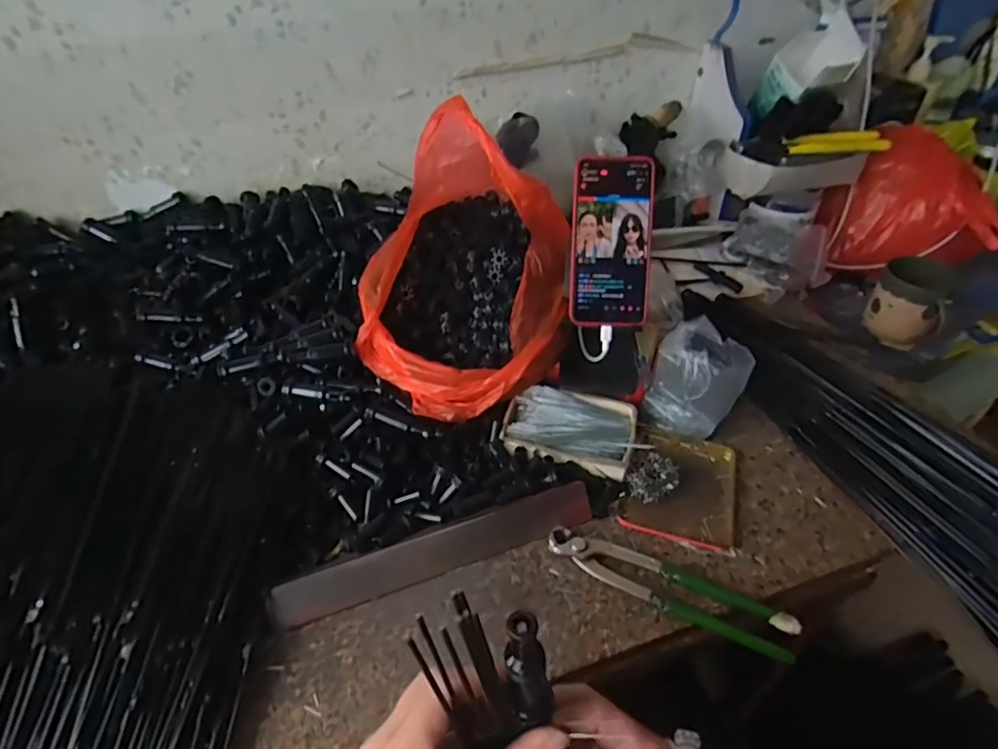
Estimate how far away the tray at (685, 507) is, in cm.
52.3
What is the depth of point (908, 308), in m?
0.676
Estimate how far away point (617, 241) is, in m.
0.532
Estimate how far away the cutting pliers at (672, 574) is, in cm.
44.1
